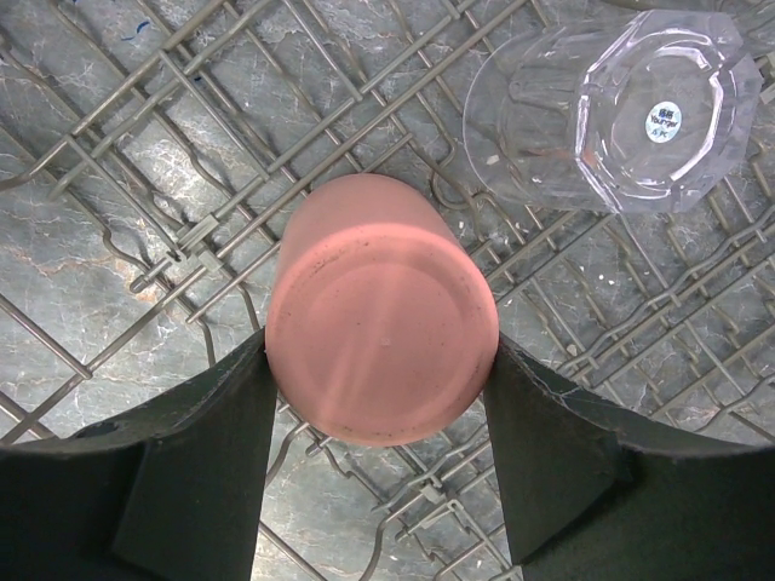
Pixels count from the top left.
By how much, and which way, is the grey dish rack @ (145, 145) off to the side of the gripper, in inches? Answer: Left: 4.5 inches.
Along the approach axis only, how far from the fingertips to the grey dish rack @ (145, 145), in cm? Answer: Around 11.8 centimeters.
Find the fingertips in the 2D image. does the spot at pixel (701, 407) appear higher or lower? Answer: Lower.
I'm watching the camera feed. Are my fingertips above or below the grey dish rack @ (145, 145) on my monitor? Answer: Below.
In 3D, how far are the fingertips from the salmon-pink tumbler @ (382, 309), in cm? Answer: Around 3.5 centimeters.
